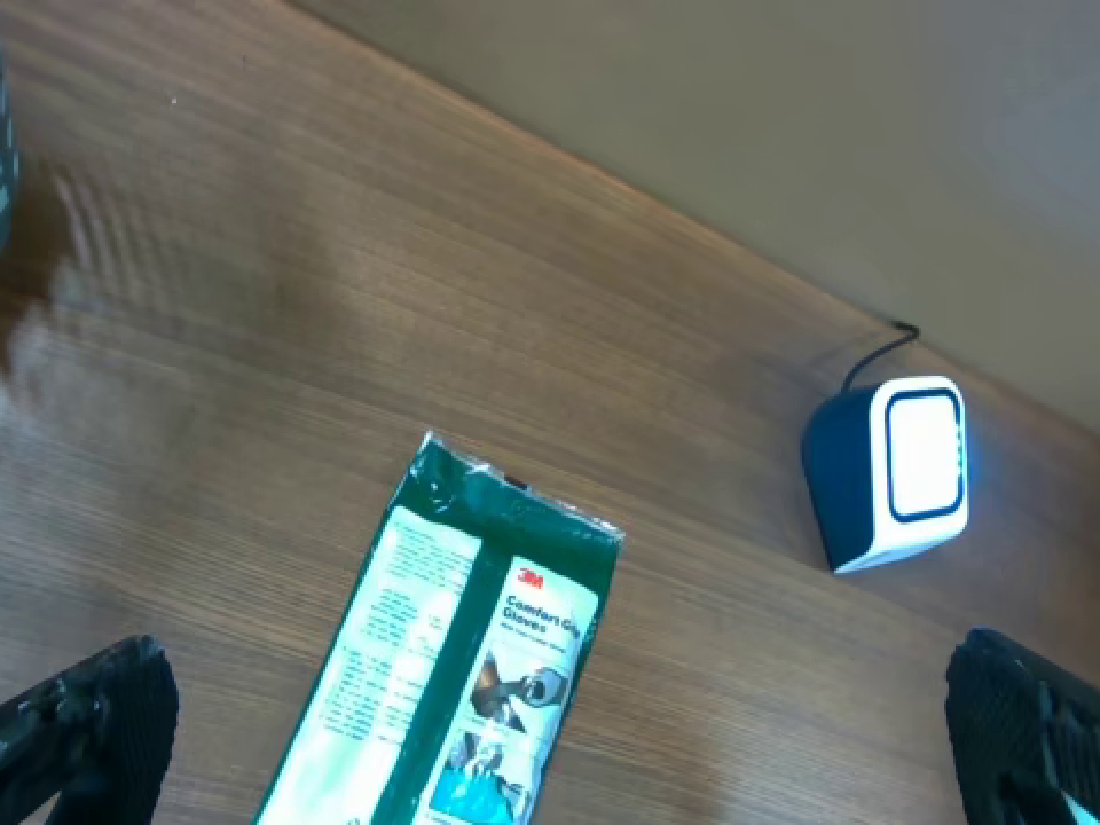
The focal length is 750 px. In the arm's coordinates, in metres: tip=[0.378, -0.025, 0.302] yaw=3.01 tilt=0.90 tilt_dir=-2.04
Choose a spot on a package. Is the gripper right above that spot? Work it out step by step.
Package: pixel (441, 697)
Where the gripper would land: (316, 696)
Gap right in the picture ≈ 0.062 m
Gap up in the picture ≈ 0.000 m
Picture right, in the arm's axes = (cos(yaw), sin(yaw)) = (cos(3.01), sin(3.01)) = (-0.991, 0.131)
Picture up, in the arm's axes = (-sin(yaw), cos(yaw)) = (-0.131, -0.991)
Move = gap right * picture right + gap up * picture up = 0.062 * (-0.991, 0.131) + 0.000 * (-0.131, -0.991) = (-0.061, 0.008) m
Goal = tip + move = (0.378, -0.025) + (-0.061, 0.008) = (0.317, -0.017) m
Length of the move = sqrt((-0.061)^2 + 0.008^2) = 0.062 m
Lined up (within 0.02 m)? 0.062 >= 0.02, so no
